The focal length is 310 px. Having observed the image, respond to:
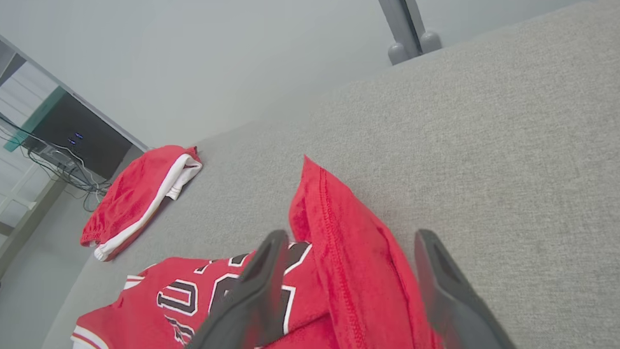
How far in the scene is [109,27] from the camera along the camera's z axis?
84.0 centimetres

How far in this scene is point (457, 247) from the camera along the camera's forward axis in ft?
0.647

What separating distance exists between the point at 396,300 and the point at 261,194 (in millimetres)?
224

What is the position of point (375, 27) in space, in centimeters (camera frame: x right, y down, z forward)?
(13.8, -30.2, 67.3)

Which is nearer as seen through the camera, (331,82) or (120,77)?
(331,82)

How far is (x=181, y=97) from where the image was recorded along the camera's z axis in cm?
97.3

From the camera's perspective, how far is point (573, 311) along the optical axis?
14.2 cm

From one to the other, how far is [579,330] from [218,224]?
33.9cm

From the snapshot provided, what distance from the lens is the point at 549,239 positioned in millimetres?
169

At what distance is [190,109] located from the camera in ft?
3.305

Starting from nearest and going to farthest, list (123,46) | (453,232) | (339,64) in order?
(453,232) < (339,64) < (123,46)

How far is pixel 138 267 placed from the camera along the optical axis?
426 mm

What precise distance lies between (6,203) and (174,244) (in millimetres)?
2670

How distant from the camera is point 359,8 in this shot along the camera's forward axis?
0.653 m

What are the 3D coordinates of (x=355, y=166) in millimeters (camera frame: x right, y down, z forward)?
(44, -7, 301)

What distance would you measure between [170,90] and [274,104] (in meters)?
0.304

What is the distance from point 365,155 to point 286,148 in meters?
0.127

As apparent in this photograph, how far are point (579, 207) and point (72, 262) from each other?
7.546ft

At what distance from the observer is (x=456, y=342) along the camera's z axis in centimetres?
6.4

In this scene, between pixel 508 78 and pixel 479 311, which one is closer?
pixel 479 311

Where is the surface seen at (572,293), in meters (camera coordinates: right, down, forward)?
(0.142, 0.064, 0.147)

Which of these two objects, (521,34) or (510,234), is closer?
(510,234)

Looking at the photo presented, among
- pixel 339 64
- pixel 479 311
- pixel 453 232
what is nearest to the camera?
pixel 479 311
